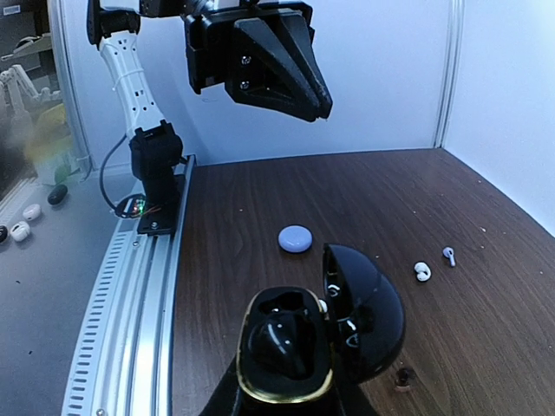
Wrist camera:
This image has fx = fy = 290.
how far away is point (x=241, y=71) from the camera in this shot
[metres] Its depth is about 0.185 metres.
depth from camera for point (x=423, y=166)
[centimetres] 66.9 centimetres from the camera.
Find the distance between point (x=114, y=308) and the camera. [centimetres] Estimated at 32.7 centimetres.
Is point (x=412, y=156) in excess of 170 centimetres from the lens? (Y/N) N
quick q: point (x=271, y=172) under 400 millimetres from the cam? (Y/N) N
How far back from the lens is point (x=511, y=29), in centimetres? It's roughly 45.3 centimetres from the lens.
